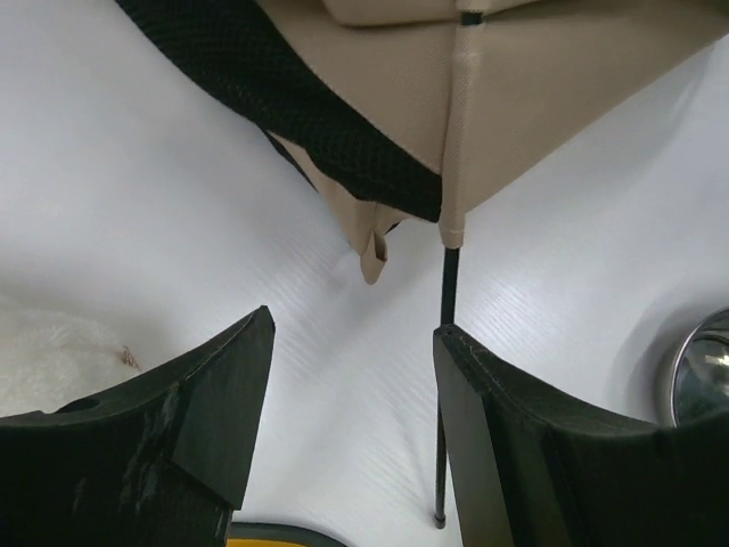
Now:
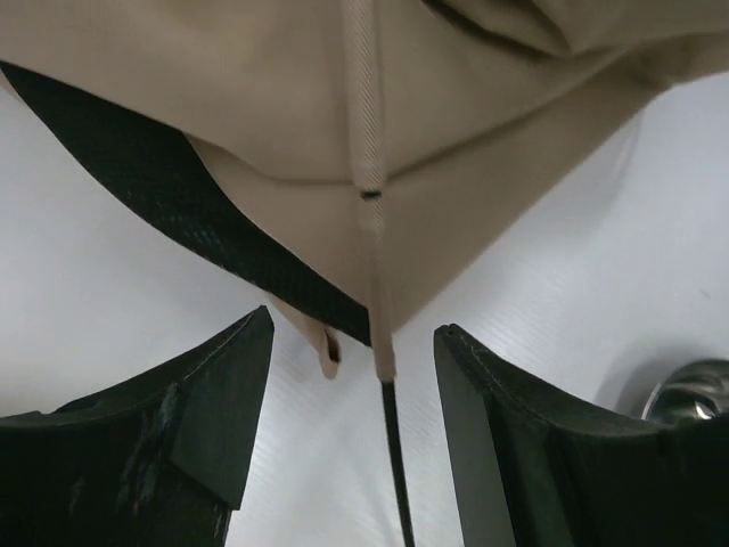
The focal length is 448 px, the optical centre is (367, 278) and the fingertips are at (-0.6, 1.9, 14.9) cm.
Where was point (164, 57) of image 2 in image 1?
out of view
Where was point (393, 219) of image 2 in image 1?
[487, 69]
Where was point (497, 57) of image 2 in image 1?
out of view
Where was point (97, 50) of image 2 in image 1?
out of view
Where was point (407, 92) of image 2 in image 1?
out of view
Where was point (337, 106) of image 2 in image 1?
out of view
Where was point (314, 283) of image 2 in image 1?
[386, 152]
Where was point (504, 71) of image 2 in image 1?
out of view
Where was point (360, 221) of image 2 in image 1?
[454, 55]
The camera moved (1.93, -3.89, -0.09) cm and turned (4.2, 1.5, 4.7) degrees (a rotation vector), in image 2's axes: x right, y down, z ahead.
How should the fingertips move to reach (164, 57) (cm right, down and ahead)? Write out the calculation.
Same point in image 1: out of view, so can't triangulate
Estimated depth ≈ 13.7 cm
Right of the camera ≈ -6.3 cm
Down from the camera ≈ -6.9 cm
From the fingertips = (right, down, depth) - fingertips = (-6.3, -6.9, 13.7) - (-0.6, 1.9, 14.9) = (-5.7, -8.8, -1.2) cm
Would the fingertips close on that exact spot? no
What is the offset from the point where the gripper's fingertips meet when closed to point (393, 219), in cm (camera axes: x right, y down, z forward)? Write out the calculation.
Same point in image 1: (487, 69)
Lens distortion: small
Without the rotation = (487, 69) rotated by (-4.2, -1.5, -4.7) degrees = (455, 101)
Parallax in y = 101 - 219 = -118 px
Pixels from centre = 101 - 278 = -177 px
Depth = (focal length · move down - pixels from centre · move ahead) / parallax = (448 · (-3.89) - (-177) · (-0.09)) / (-118) = (-1742.72 - 15.93) / (-118) = -1758.65 / (-118) = 14.9 cm
Right of the camera = (x - centre x) · depth / focal length = (393 - 367) · 14.9 / 448 = 0.9 cm
Down from the camera = (y - centre y) · depth / focal length = (219 - 278) · 14.9 / 448 = -2.0 cm
From the fingertips = (right, down, depth) - fingertips = (0.9, -2.0, 14.9) - (-0.6, 1.9, 14.9) = (1.5, -3.9, 0.0) cm
Would the fingertips close on that exact spot? no
